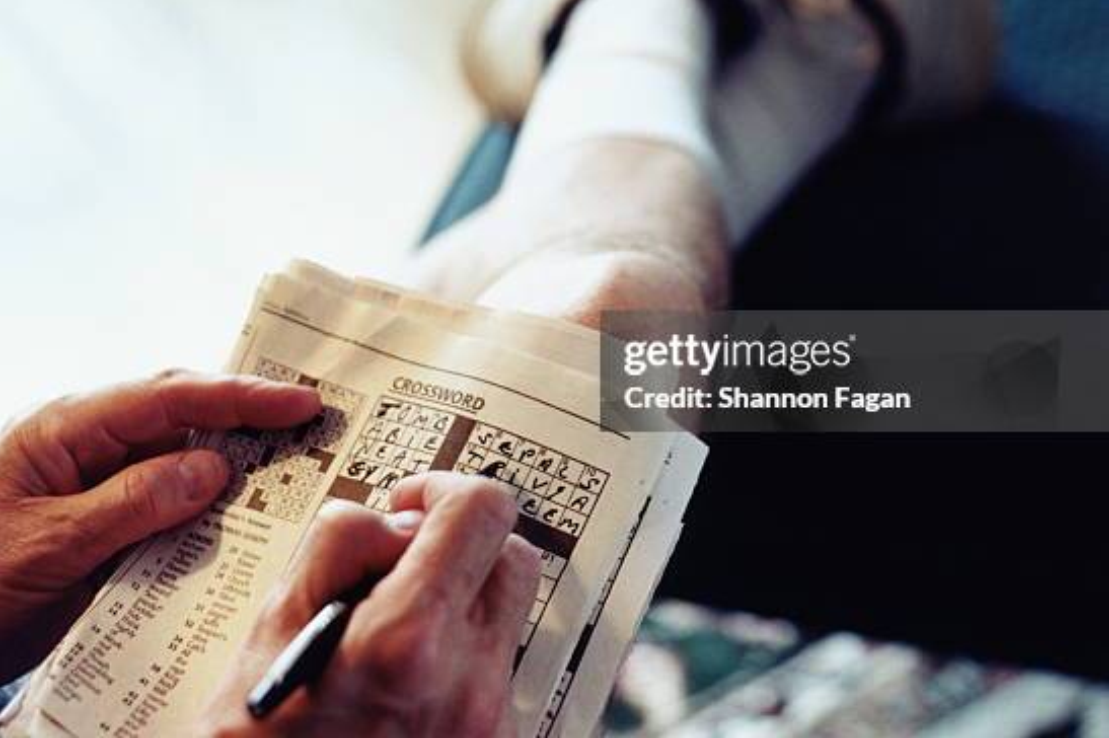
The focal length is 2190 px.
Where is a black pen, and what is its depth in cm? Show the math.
Position in the image: (307, 653)
Opposite edges: (252, 716), (372, 578)
Size in the image = √((372 - 252)² + (716 - 578)²) = 183 px
Real size ≈ 5.9 cm
Distance from the camera = focal length · real size / size in the image = 2190 · 5.9 / 183 = 70.6 cm
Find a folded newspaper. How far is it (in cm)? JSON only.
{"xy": [363, 451], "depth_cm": 81.3}
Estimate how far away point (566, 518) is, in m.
0.78
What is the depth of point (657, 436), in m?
0.79
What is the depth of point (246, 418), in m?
0.81
